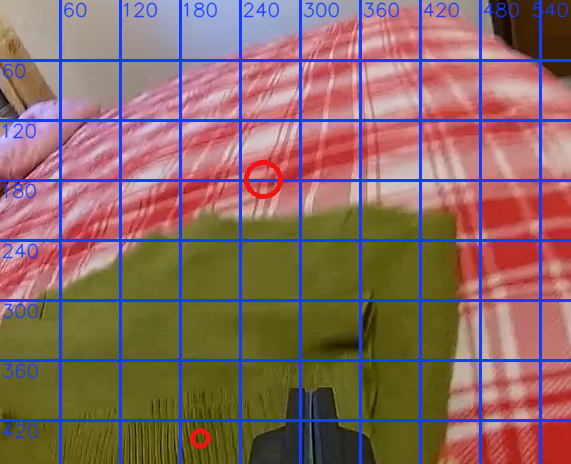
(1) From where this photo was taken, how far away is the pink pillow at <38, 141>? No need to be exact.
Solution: It's 129 cm away.
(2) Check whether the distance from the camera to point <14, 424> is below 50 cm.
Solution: yes
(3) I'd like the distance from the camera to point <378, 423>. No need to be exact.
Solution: I'd say 15 cm.
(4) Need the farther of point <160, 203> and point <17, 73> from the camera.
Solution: I'd go with point <17, 73>.
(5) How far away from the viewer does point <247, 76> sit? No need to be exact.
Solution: Close to 85 cm.
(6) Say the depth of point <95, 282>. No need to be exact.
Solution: Approximately 35 cm.
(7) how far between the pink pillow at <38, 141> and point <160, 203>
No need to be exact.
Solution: Straight line: 123 cm.
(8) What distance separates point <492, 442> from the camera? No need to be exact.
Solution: That's 13 cm.
